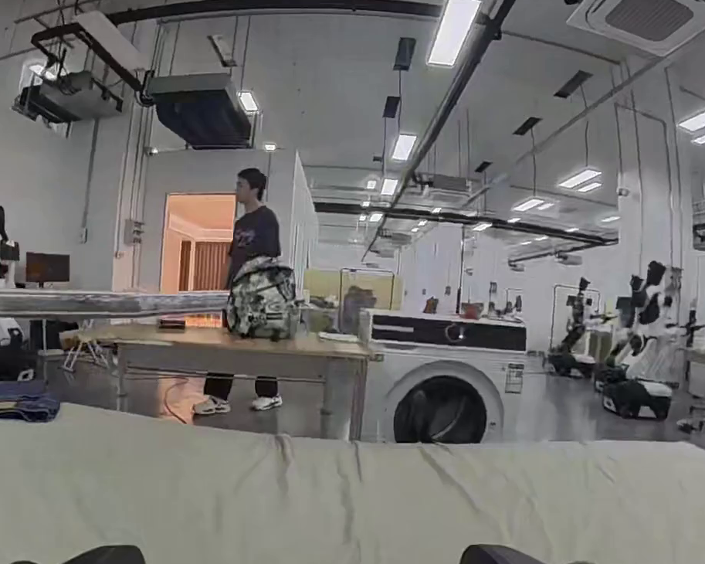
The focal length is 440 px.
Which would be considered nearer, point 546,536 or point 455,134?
point 546,536

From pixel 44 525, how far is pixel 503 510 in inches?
26.70

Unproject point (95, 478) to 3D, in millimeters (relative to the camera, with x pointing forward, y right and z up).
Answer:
(564, -405, -303)

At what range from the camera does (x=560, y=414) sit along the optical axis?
13.046 feet

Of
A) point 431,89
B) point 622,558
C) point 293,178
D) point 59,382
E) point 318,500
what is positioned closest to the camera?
point 622,558

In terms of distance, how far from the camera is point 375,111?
857.5 centimetres

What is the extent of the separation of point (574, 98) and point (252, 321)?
29.010ft

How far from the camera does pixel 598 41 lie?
5670 millimetres

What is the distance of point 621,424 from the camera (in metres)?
3.650

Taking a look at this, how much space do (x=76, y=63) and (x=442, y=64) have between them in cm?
453.7

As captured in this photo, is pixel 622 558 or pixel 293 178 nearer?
pixel 622 558

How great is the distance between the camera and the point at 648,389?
11.986ft

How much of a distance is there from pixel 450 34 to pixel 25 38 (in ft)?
17.200

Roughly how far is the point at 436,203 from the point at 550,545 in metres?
8.319

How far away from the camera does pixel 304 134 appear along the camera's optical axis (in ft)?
28.341

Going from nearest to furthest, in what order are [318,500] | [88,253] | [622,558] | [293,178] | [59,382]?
[622,558] → [318,500] → [59,382] → [88,253] → [293,178]

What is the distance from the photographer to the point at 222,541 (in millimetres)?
463

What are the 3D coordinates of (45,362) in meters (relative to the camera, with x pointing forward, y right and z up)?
(4.145, -3.504, -0.826)

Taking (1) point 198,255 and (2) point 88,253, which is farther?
(1) point 198,255

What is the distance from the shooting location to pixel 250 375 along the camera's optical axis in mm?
1360

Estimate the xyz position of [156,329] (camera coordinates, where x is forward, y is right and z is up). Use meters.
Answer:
(1.555, -0.744, -0.168)

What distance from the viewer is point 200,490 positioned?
60.2 cm

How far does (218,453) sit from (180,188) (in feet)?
21.138
